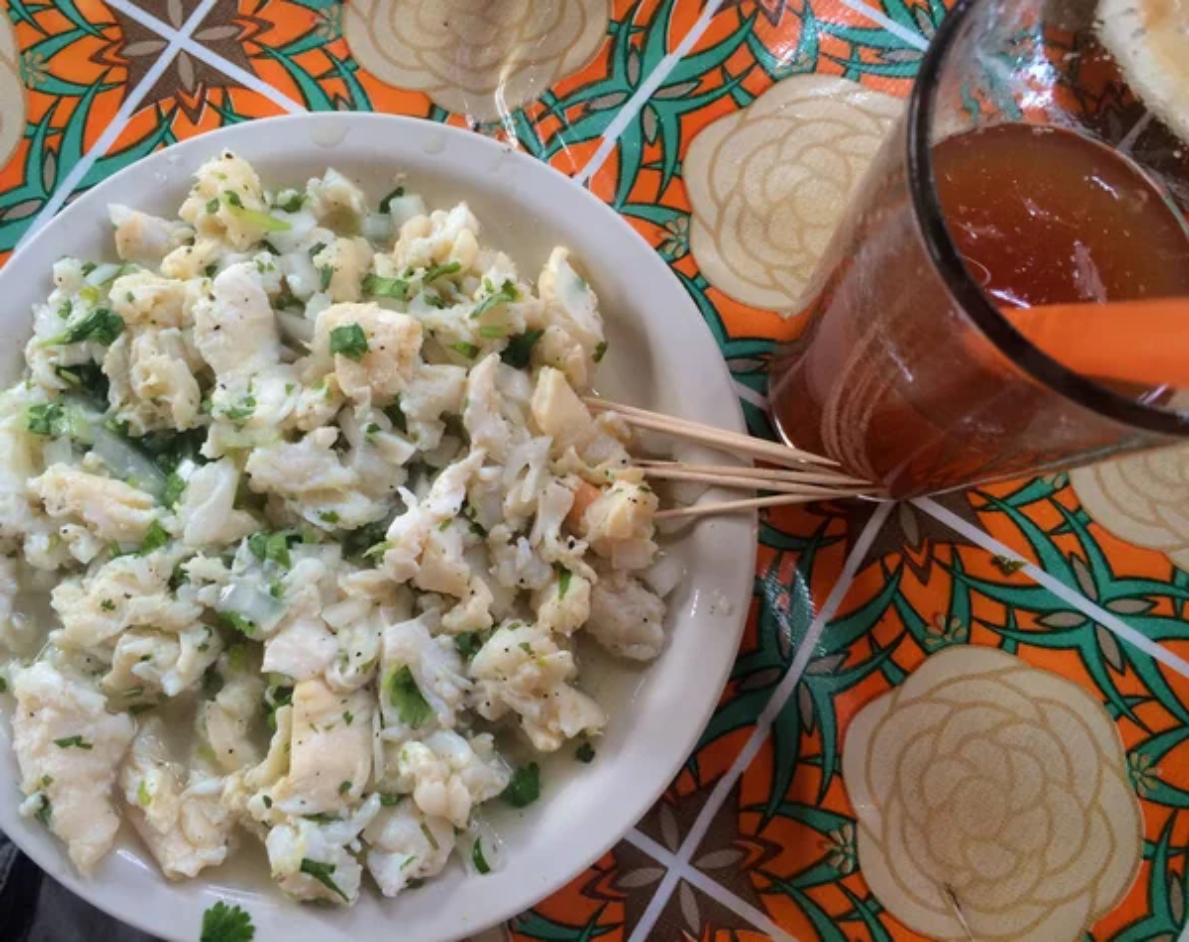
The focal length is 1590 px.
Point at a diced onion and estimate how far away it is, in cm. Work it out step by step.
Position in the image: (127, 463)
Edge pixels: (96, 435), (163, 492)
Apparent size = √((163 - 96)² + (492 - 435)²) = 88 px
Actual size ≈ 2.4 cm
Distance = focal length × actual size / apparent size = 1590 × 2.4 / 88 = 43.4 cm
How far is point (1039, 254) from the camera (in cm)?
39.0
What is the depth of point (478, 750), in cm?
41.8
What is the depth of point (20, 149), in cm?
48.9
